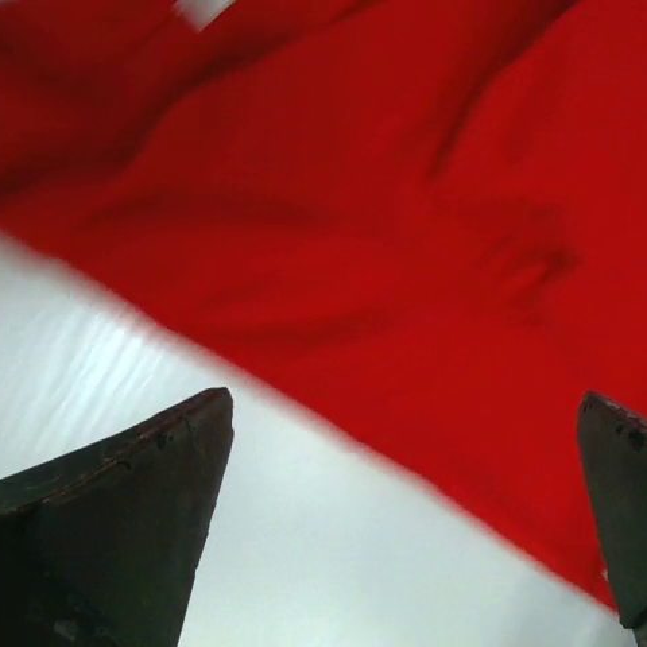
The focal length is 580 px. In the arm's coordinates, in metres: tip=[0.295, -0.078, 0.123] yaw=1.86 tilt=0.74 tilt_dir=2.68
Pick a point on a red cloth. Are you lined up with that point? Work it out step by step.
Red cloth: at (453, 202)
Going straight down, the gripper lands at: (262, 296)
Offset right in the picture ≈ 0.093 m
Offset up in the picture ≈ 0.031 m
Picture right, in the arm's axes = (cos(yaw), sin(yaw)) = (cos(1.86), sin(1.86)) = (-0.285, 0.958)
Picture up, in the arm's axes = (-sin(yaw), cos(yaw)) = (-0.958, -0.285)
Move = offset right · picture right + offset up · picture up = 0.093 · (-0.285, 0.958) + 0.031 · (-0.958, -0.285) = (-0.056, 0.080) m
Target = tip + move = (0.295, -0.078) + (-0.056, 0.080) = (0.239, 0.002) m
Distance to move = √((-0.056)² + 0.080²) = 0.098 m
Lined up (within 0.02 m)? 0.098 ≥ 0.02, so no
